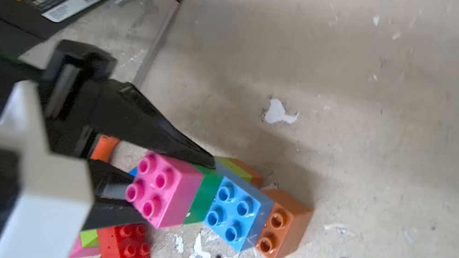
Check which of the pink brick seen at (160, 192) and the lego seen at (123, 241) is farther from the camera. The lego
